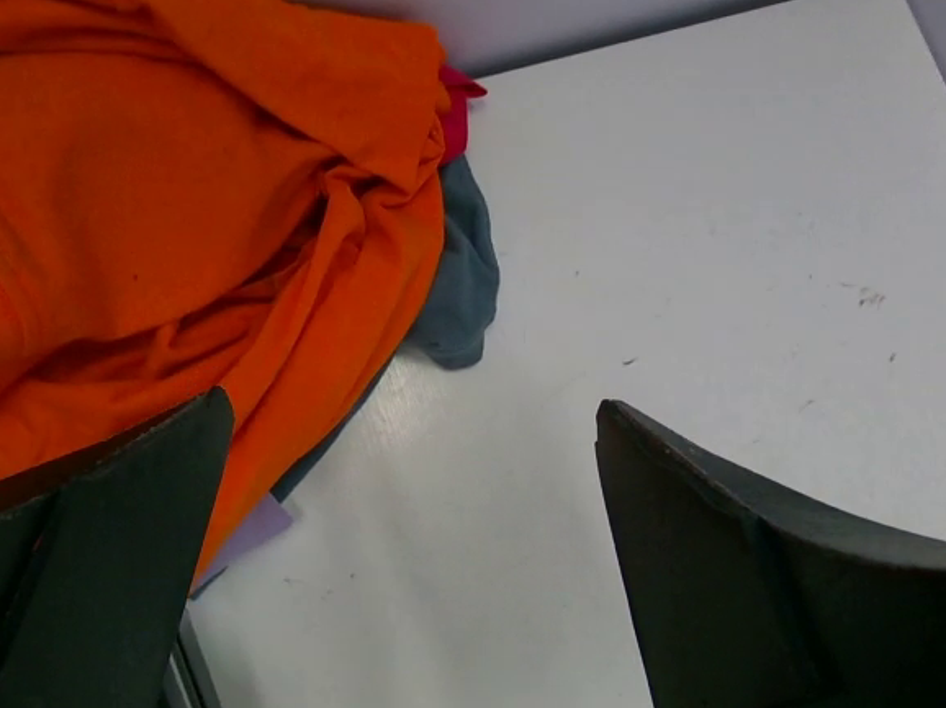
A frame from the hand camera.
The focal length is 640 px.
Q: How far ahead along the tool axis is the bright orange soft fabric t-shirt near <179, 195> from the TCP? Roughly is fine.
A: 12 cm
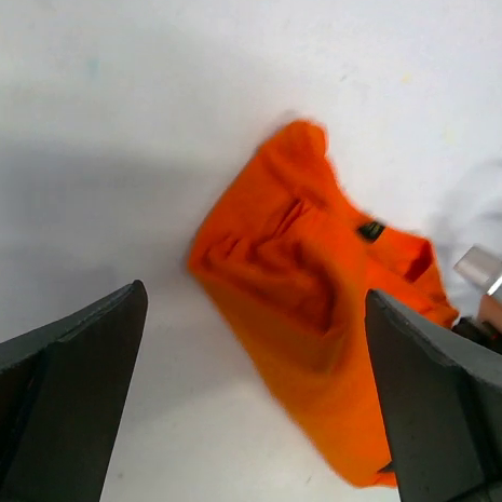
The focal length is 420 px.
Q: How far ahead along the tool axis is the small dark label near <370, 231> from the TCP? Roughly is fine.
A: 10 cm
